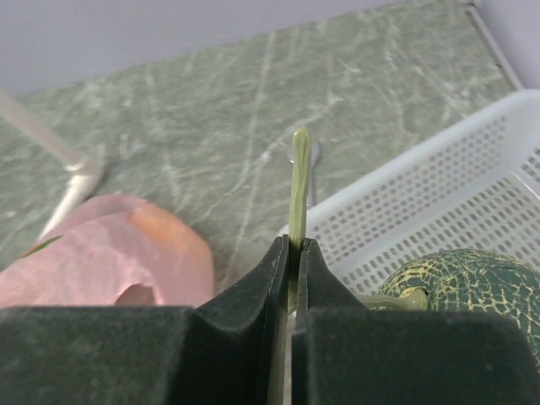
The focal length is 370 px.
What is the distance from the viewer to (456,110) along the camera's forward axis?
49.5 cm

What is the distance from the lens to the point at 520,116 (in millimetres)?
369

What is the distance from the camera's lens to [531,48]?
0.495 meters

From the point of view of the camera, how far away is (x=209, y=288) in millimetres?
420

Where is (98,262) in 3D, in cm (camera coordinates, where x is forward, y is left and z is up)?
(32.3, 14.3, -5.1)

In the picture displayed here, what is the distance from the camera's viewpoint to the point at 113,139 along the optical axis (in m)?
0.633

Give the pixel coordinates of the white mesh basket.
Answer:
(486, 169)

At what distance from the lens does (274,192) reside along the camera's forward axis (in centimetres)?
50.8

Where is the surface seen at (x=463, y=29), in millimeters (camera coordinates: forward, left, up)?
(560, -315, 281)

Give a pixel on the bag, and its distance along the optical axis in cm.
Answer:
(90, 253), 33.1 cm

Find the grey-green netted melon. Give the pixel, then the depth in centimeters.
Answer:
(513, 288), 16.5 centimeters

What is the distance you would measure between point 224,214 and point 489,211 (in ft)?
1.116

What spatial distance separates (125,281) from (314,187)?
27.0cm

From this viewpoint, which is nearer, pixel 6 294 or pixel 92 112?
pixel 6 294

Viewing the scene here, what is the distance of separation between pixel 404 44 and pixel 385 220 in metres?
0.340

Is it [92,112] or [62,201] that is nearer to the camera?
[62,201]

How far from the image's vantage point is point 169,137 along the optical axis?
0.605 meters

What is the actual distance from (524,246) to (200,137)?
471 millimetres

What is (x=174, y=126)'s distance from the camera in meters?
0.614

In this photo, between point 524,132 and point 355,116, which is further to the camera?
point 355,116
